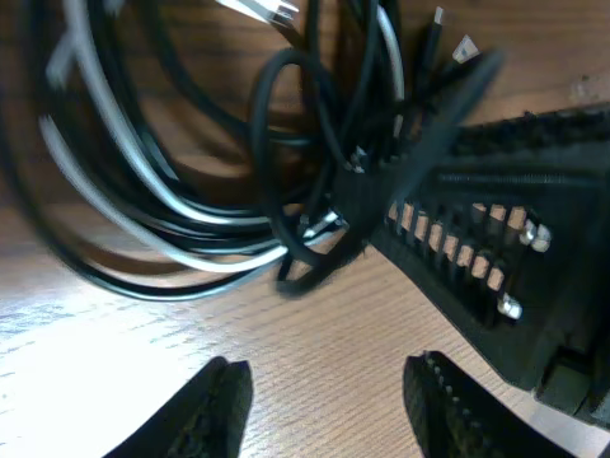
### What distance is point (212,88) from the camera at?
Looks like 0.134 m.

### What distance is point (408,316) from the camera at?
Looks like 0.207 m.

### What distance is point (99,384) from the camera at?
Looks like 0.133 m.

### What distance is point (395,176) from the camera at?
Looks like 0.112 m.

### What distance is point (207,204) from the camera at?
Looks like 0.136 m.

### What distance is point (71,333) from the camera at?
Looks like 0.126 m.

